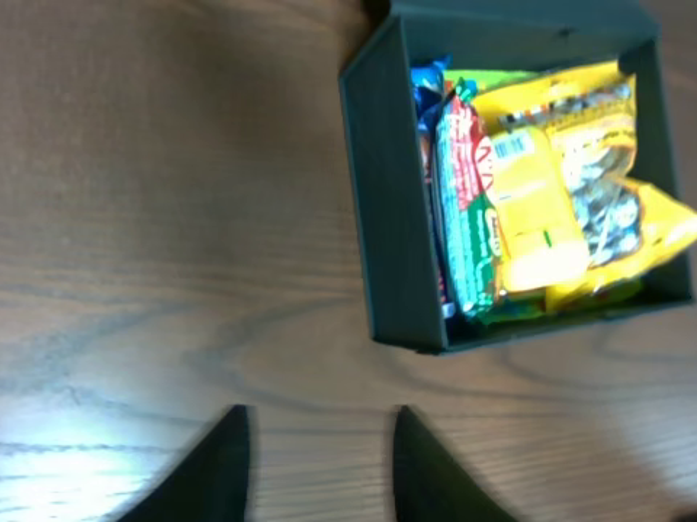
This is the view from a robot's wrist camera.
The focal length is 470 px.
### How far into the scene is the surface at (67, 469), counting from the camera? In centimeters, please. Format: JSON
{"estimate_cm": 24.2}

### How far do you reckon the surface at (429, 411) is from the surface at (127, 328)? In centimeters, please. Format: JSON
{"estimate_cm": 20.4}

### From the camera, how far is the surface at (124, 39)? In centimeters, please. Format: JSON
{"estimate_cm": 26.9}

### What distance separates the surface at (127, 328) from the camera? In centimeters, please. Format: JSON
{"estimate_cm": 25.8}

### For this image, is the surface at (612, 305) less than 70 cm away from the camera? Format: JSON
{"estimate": true}

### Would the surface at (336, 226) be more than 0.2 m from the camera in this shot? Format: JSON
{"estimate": true}

